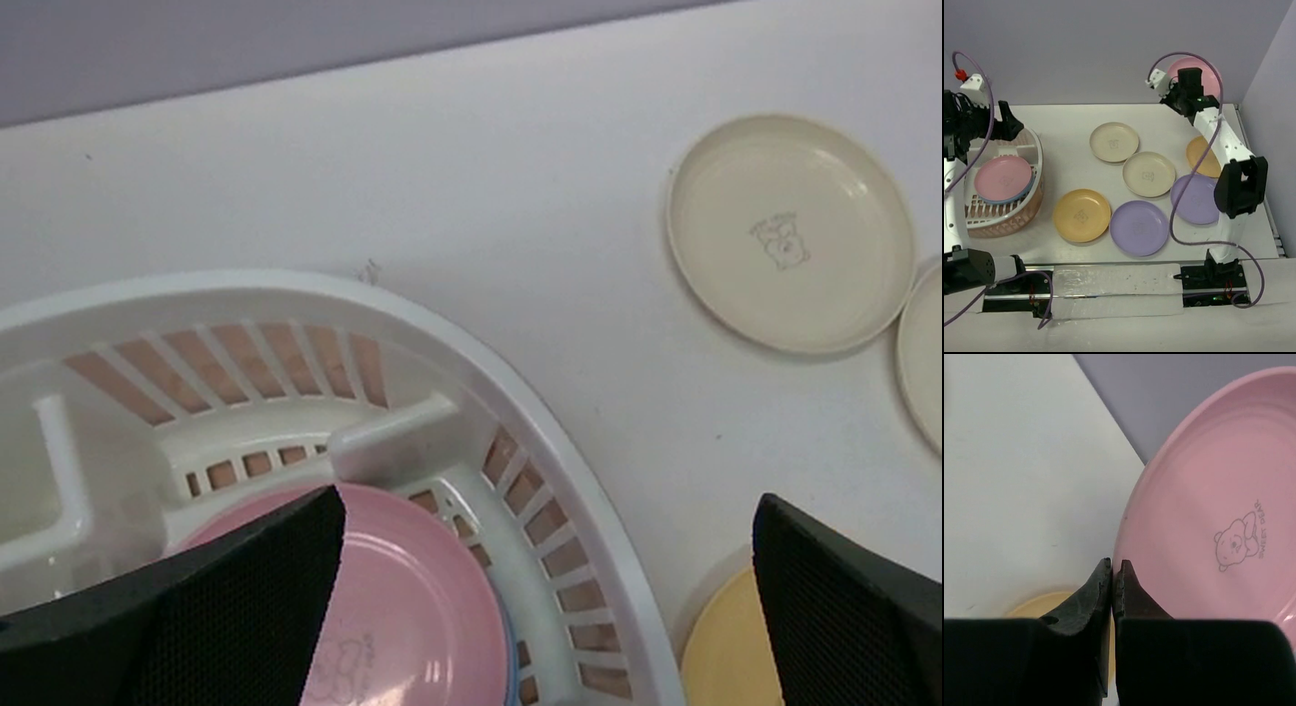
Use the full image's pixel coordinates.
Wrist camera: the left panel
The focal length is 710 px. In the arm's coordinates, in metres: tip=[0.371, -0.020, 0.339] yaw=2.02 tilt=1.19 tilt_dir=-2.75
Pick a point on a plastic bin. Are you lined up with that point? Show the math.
Plastic bin: at (557, 449)
Spot straight below the gripper: (500, 588)
Gap right in the image ≈ 0.019 m
Gap up in the image ≈ 0.054 m
Image right, in the arm's axes = (cos(yaw), sin(yaw)) = (cos(2.02), sin(2.02)) = (-0.434, 0.901)
Image up, in the arm's axes = (-sin(yaw), cos(yaw)) = (-0.901, -0.434)
Move = gap right · image right + gap up · image up = 0.019 · (-0.434, 0.901) + 0.054 · (-0.901, -0.434) = (-0.057, -0.006) m
Goal = tip + move = (0.371, -0.020) + (-0.057, -0.006) = (0.314, -0.026) m
Length of the move = √((-0.057)² + (-0.006)²) = 0.057 m
Lined up (within 0.02 m)? 0.057 ≥ 0.02, so no
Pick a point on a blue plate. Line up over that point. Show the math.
Blue plate: at (509, 705)
Spot straight below the gripper: (500, 588)
Gap right in the image ≈ 0.008 m
Gap up in the image ≈ -0.060 m
Image right, in the arm's axes = (cos(yaw), sin(yaw)) = (cos(2.02), sin(2.02)) = (-0.434, 0.901)
Image up, in the arm's axes = (-sin(yaw), cos(yaw)) = (-0.901, -0.434)
Move = gap right · image right + gap up · image up = 0.008 · (-0.434, 0.901) + (-0.060) · (-0.901, -0.434) = (0.051, 0.033) m
Goal = tip + move = (0.371, -0.020) + (0.051, 0.033) = (0.422, 0.013) m
Length of the move = √(0.051² + 0.033²) = 0.061 m
Lined up before the move (within 0.02 m)? 0.061 ≥ 0.02, so no
